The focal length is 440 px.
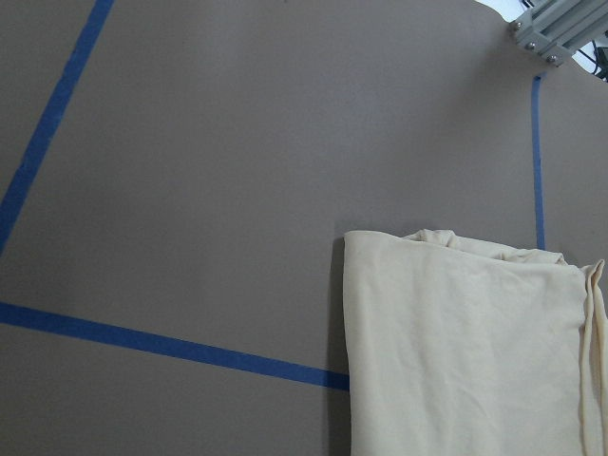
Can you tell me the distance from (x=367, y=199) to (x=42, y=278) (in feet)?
0.716

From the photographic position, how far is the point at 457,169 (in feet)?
1.260

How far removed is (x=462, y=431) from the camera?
0.964 feet

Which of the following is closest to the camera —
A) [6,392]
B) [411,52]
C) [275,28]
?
[6,392]

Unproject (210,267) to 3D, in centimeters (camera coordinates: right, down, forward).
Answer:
(-5.8, 2.3, 27.1)

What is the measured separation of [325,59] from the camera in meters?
0.357

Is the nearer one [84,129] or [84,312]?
[84,312]

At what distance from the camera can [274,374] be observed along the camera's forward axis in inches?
10.58

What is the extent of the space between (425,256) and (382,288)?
0.046m

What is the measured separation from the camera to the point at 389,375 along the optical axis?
0.950 feet

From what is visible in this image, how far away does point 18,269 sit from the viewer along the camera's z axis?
230 millimetres

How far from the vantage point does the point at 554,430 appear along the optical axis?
0.335 m

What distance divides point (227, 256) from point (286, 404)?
9.7 cm

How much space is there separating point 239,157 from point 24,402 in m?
0.185

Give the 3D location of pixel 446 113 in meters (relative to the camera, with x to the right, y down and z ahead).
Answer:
(0.127, -0.105, 0.397)

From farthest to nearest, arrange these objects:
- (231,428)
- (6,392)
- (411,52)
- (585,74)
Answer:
(585,74) > (411,52) > (231,428) > (6,392)

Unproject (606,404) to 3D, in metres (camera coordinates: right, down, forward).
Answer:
(0.249, 0.143, 0.362)

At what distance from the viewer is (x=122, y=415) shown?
0.230m

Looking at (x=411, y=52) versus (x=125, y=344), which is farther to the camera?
(x=411, y=52)

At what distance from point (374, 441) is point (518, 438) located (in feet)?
0.391

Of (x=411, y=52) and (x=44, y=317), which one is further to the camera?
(x=411, y=52)

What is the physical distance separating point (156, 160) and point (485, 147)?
11.49 inches

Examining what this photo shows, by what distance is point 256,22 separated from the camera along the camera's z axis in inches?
13.37
